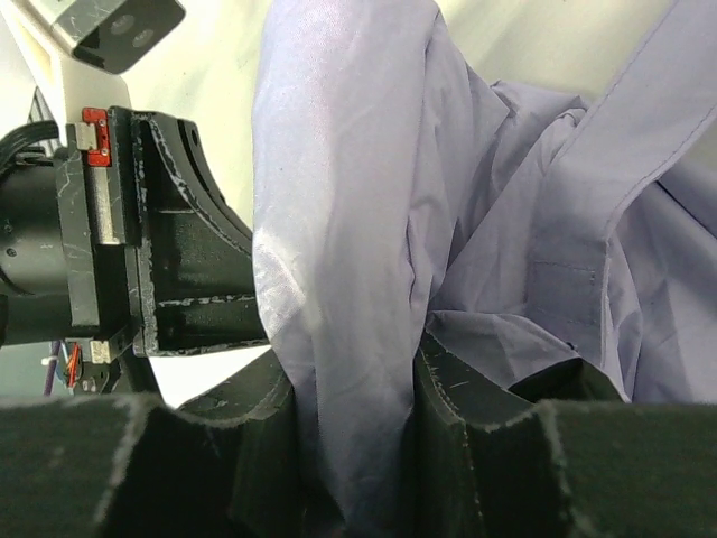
Report the depth value at pixel <396, 392>. I need it in mm. Just the number.
95

How far off is pixel <155, 57> from whoever took this picture, in mm? Just the number.
391

What depth does the camera see pixel <356, 205> at, in mm? Just the number.
90

Estimate the camera's range to pixel <46, 176>. I need it in mm. Just the number.
178

depth check: pixel <220, 293> vs pixel <333, 229>, which is farther
pixel <220, 293>

From where this photo was taken, how far away is pixel <213, 295>, in mm? Just the number.
197

How much is the distance from pixel <155, 57> to pixel <396, 392>, in mm? Just the number.
416

